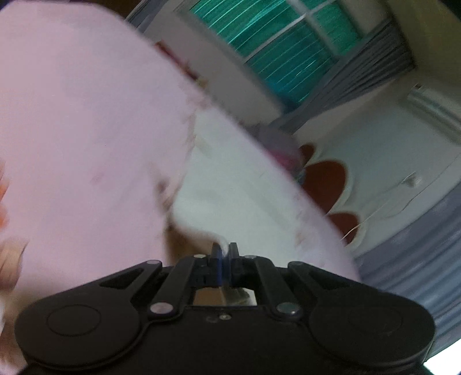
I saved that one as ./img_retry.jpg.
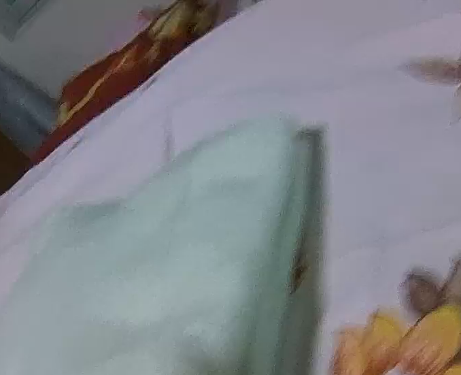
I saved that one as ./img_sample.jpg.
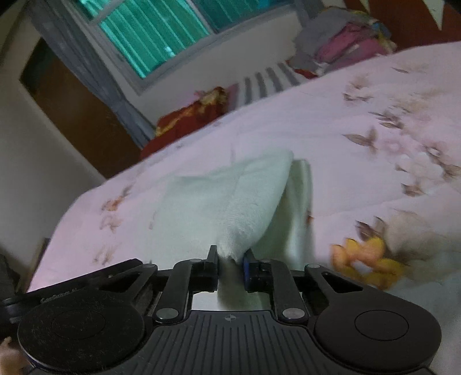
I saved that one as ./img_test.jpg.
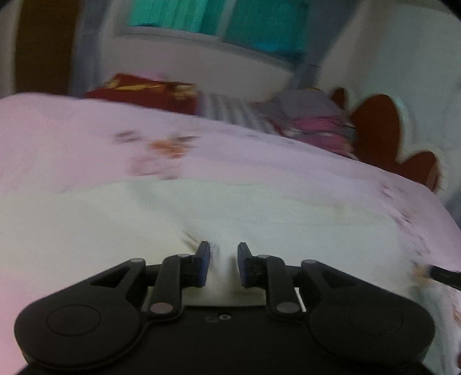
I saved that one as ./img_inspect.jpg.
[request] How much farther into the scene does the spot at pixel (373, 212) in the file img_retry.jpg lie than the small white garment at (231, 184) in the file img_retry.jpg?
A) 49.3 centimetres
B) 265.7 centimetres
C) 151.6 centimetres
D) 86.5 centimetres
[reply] D
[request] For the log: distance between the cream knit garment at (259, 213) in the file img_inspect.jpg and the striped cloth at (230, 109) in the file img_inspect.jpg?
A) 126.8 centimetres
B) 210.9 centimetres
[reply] A
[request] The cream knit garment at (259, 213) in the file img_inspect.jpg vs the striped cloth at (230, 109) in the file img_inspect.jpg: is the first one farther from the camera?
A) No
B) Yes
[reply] A
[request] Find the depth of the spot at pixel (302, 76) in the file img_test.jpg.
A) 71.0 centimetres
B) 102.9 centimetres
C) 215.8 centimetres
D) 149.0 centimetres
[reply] B
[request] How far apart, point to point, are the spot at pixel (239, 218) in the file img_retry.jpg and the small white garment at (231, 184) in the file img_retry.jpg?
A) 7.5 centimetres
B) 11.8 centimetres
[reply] A
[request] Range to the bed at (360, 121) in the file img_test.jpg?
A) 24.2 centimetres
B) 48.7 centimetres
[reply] A
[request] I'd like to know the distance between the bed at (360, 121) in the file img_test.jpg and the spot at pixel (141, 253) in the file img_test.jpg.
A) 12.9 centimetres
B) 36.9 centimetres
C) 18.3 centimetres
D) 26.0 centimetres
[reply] B
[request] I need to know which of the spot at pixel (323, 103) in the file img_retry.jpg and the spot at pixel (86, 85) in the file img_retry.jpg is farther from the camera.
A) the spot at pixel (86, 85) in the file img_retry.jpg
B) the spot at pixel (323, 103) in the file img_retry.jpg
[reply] B
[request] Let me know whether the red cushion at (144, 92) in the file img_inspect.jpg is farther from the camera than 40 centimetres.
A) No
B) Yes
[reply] B
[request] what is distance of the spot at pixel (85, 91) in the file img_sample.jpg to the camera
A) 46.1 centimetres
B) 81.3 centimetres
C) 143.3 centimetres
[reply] C
